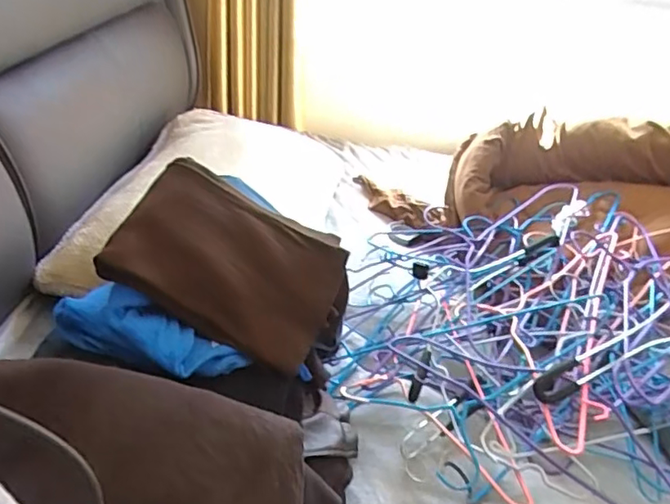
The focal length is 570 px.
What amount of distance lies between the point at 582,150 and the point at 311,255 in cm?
62.9

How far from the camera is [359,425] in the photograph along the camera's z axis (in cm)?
78.6

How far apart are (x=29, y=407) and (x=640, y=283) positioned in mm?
851

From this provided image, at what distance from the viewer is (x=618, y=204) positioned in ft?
3.24

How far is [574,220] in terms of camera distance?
3.202 feet

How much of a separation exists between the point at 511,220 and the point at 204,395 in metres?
0.64

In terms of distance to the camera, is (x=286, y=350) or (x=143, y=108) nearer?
(x=286, y=350)

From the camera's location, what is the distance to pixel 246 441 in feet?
1.83

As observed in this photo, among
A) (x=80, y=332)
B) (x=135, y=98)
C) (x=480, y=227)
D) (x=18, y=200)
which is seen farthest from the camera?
(x=135, y=98)

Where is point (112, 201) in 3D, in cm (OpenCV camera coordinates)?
(-39.1, -8.8, 99.9)

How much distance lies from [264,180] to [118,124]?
0.33 m

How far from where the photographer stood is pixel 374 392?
833 millimetres

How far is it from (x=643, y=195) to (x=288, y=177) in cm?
69.3

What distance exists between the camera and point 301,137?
1471mm

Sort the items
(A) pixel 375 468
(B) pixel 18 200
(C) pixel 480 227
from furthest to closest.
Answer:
1. (C) pixel 480 227
2. (B) pixel 18 200
3. (A) pixel 375 468

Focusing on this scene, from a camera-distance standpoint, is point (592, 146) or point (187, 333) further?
point (592, 146)

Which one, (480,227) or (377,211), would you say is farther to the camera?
(377,211)

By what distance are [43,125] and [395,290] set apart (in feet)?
2.38

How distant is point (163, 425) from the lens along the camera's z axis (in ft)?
1.79

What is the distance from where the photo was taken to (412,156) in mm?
1584

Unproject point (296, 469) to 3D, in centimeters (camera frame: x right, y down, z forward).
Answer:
(-3.8, 21.0, 55.1)

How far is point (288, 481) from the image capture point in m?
0.54

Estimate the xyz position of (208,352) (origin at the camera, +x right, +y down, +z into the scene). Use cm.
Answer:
(-14.0, 11.1, 62.9)
